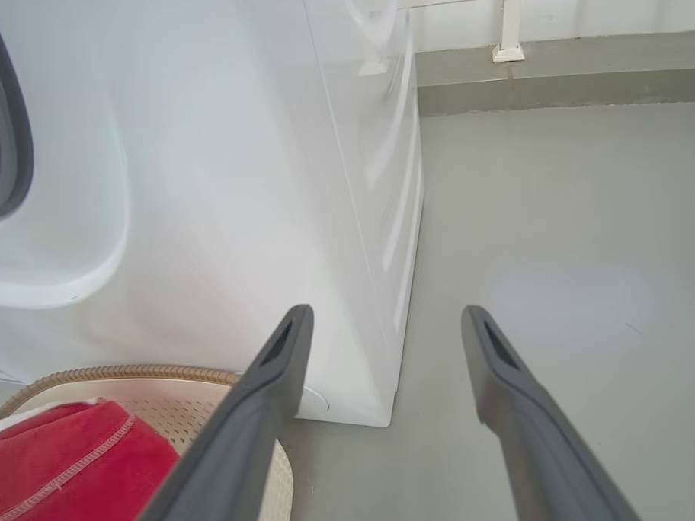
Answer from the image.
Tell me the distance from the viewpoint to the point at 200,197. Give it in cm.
18.5cm
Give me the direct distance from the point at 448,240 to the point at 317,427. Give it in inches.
12.7in
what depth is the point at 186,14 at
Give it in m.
0.123m
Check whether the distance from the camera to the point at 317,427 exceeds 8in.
yes
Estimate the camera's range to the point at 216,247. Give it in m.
0.211m
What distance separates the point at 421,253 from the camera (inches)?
21.8in
